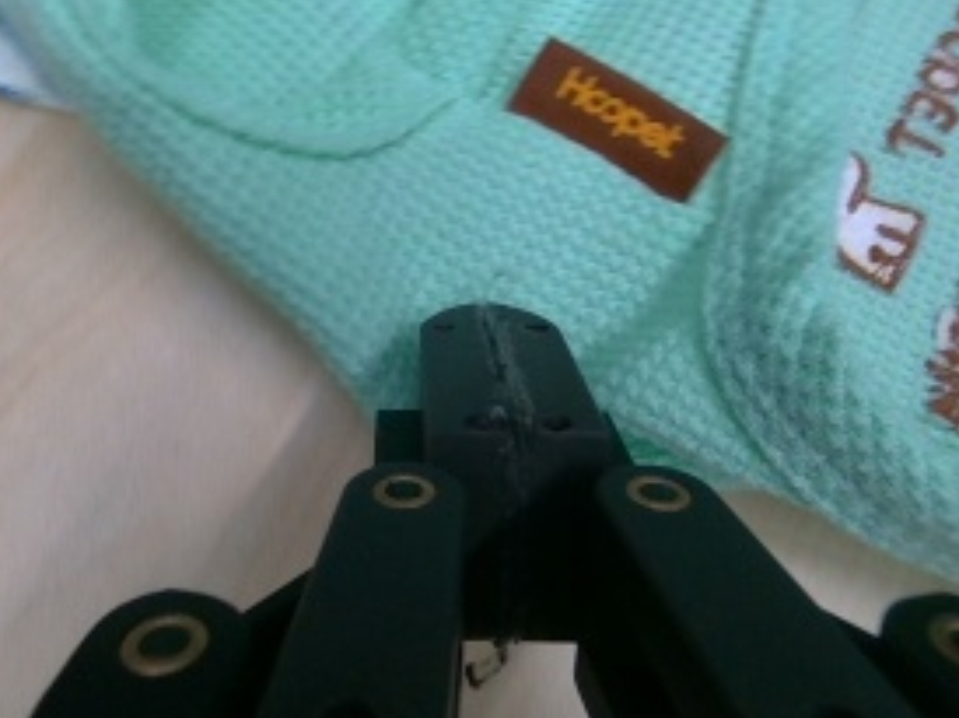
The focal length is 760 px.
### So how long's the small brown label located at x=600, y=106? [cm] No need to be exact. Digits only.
3

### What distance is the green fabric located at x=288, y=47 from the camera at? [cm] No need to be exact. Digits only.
11

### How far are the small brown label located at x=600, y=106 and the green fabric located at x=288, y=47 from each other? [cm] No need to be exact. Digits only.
4

